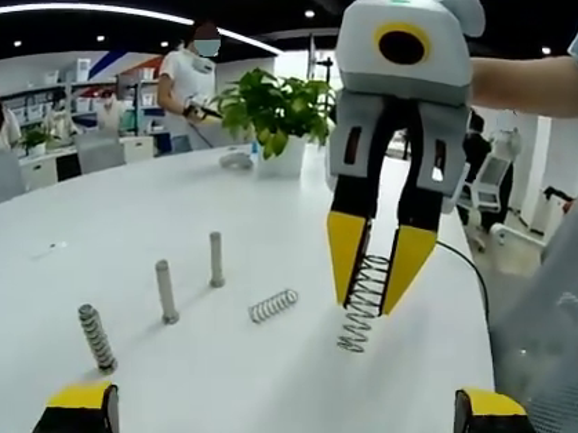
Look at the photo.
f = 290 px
(1) How much larger is the depth of the surface at 268,58 than that of the loose spring near 272,306?
(a) 556.5 cm
(b) 1199.7 cm
(c) 5575.8 cm
(d) 2586.4 cm
Solution: (a)
(2) What's the depth to the surface at 273,37?
(a) 1056.3 cm
(b) 255.1 cm
(c) 125.3 cm
(d) 519.1 cm
Solution: (d)
(3) Estimate the camera's range to the surface at 193,215.
(a) 50.5 cm
(b) 23.0 cm
Solution: (a)
(4) I need to know which of the surface at 61,297 and the surface at 311,98 is farther from the camera.
(a) the surface at 311,98
(b) the surface at 61,297
Solution: (a)
